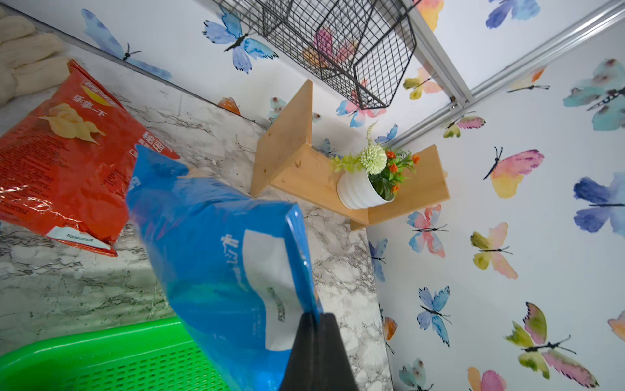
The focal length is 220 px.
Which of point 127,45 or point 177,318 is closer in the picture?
point 177,318

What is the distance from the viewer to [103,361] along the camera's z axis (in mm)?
280

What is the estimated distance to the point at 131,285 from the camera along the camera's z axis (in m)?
0.328

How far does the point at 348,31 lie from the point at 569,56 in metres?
0.530

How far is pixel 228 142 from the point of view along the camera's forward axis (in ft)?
1.692

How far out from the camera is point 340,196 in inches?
23.62

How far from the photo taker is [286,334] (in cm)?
9.1

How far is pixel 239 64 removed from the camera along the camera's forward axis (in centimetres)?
46.9

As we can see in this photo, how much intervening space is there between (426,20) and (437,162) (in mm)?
288

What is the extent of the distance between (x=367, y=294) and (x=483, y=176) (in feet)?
1.481

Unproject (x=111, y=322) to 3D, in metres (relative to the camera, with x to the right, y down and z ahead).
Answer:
(-0.284, 0.160, 0.304)

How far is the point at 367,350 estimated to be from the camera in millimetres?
602

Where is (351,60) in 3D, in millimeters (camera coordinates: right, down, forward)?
(78, -280, 472)

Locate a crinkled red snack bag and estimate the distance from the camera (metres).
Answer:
(57, 162), 0.256 metres

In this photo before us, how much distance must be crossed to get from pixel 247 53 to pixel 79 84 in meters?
0.275

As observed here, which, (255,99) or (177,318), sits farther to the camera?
(255,99)

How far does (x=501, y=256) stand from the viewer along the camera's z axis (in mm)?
537
